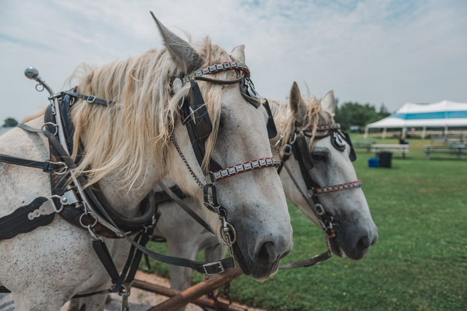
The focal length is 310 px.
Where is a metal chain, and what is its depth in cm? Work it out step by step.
Position in the image: (186, 162)
Edge pixels: (170, 134), (202, 189)
Span in the image = √((202 - 170)² + (189 - 134)²) = 64 px
Real span ≈ 19.5 cm
Depth = focal length · real span / span in the image = 310 · 19.5 / 64 = 94.5 cm
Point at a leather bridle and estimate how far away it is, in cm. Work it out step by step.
Position in the image: (203, 131)
Edge pixels: (215, 65), (234, 264)
Span in the image = √((234 - 215)² + (264 - 65)²) = 200 px
Real span ≈ 59.3 cm
Depth = focal length · real span / span in the image = 310 · 59.3 / 200 = 91.9 cm
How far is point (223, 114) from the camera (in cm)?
92.6
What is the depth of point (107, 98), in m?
1.11
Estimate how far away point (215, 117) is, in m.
0.91
